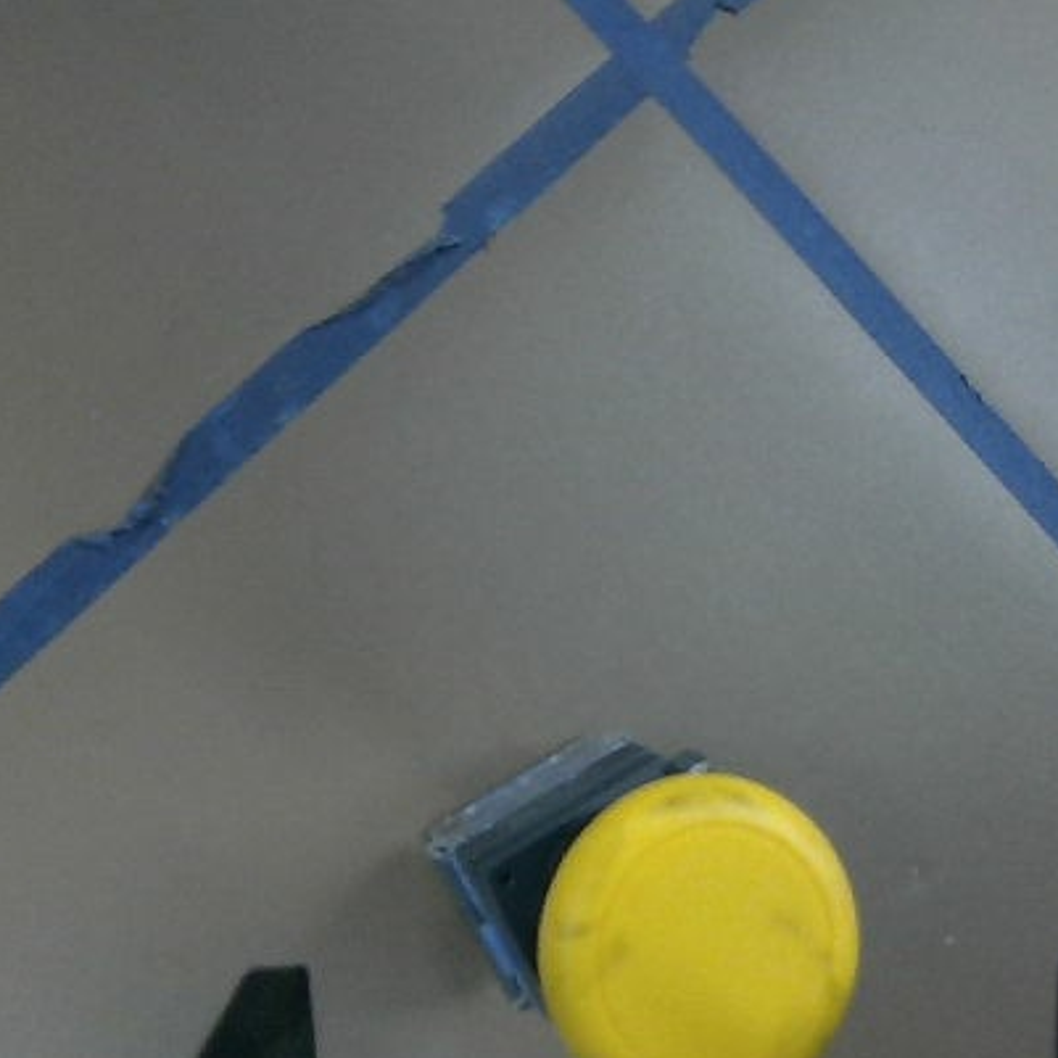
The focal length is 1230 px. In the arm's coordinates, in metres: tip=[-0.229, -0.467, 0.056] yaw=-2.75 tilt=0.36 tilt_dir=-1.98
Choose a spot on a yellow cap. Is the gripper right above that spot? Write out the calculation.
Yellow cap: pixel (700, 935)
Going straight down, the gripper lands at: (671, 985)
Error right in the image ~ 0.005 m
Error up in the image ~ 0.007 m
Image right, in the arm's axes = (cos(yaw), sin(yaw)) = (cos(-2.75), sin(-2.75)) = (-0.924, -0.382)
Image up, in the arm's axes = (-sin(yaw), cos(yaw)) = (0.382, -0.924)
Move = error right * image right + error up * image up = 0.005 * (-0.924, -0.382) + 0.007 * (0.382, -0.924) = (-0.002, -0.008) m
Target = tip + move = (-0.229, -0.467) + (-0.002, -0.008) = (-0.231, -0.475) m
Length of the move = sqrt((-0.002)**2 + (-0.008)**2) = 0.008 m
Lined up (within 0.02 m)? 0.008 < 0.02, so yes
